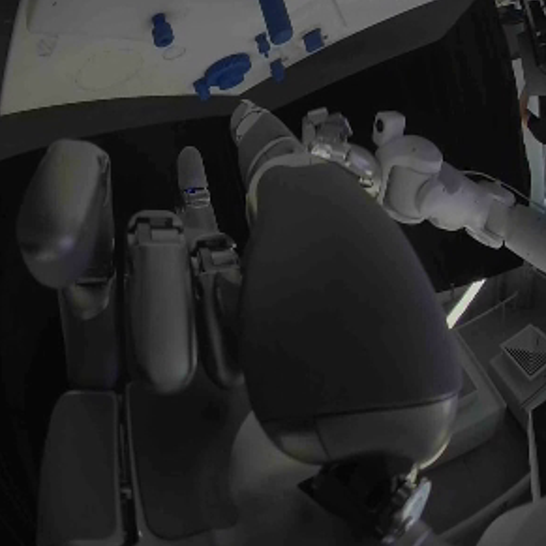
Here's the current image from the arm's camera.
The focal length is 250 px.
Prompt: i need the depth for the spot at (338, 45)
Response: approximately 35.3 centimeters

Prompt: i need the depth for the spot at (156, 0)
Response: approximately 9.4 centimeters

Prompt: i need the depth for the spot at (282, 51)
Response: approximately 28.8 centimeters

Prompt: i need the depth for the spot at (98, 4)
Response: approximately 7.4 centimeters

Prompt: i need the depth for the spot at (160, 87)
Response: approximately 24.2 centimeters

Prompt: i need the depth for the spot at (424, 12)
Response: approximately 27.8 centimeters

